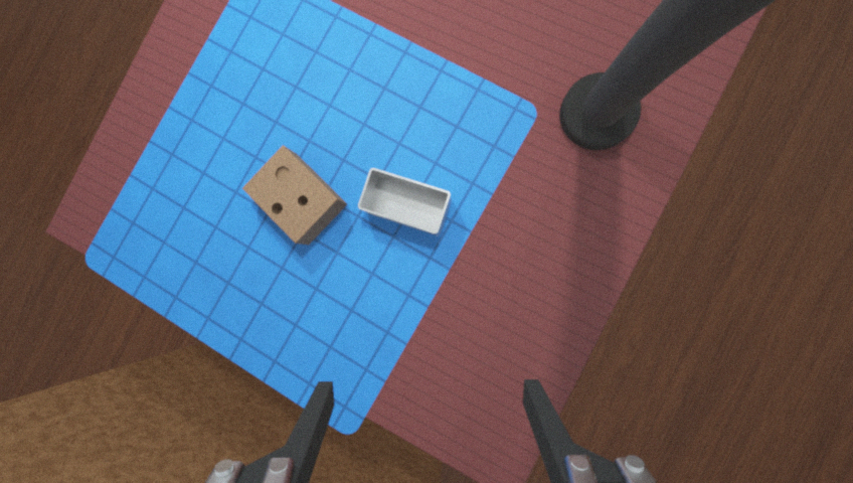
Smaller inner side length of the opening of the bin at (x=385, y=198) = 47 millimetres
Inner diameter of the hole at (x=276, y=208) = 14 millimetres
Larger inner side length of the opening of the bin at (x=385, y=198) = 96 millimetres
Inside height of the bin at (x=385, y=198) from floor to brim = 38 millimetres
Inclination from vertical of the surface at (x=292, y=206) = 89 degrees
